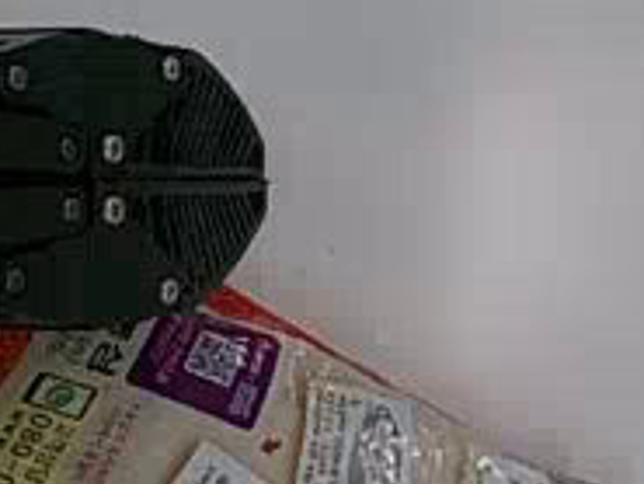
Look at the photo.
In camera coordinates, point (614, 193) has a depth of 0.334 m.
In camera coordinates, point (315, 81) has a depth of 0.276 m.
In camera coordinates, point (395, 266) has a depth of 0.270 m.
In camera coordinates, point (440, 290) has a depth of 0.276 m.
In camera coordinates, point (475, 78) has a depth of 0.313 m.
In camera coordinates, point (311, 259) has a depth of 0.256 m.
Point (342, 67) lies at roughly 0.283 m from the camera.
